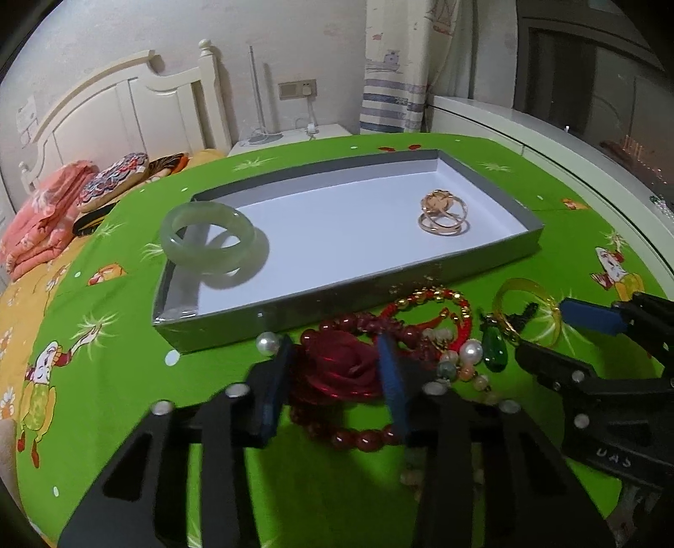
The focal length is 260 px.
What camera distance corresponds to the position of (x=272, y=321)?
14.2 centimetres

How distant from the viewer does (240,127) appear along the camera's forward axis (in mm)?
1035

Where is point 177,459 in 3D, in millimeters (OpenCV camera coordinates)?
(-44, 50, 49)

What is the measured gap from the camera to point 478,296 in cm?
15.9

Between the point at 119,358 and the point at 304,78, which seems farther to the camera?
the point at 304,78

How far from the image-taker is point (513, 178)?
30.0 centimetres

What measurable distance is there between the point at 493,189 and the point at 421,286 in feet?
0.490

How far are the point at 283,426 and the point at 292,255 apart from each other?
4.90 inches

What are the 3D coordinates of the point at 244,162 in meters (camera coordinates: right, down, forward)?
(-0.151, -0.188, 0.378)

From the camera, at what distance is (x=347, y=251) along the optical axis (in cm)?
19.7

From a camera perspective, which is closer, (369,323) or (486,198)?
(369,323)

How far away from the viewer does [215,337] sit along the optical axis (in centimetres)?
13.9

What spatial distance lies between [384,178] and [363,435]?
26.2 cm

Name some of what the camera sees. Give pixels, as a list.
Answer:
- pale jade bangle (209, 236)

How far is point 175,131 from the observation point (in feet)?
3.003

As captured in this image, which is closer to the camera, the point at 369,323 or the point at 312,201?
the point at 369,323

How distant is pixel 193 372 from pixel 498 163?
0.480m

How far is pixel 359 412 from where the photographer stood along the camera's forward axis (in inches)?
4.58
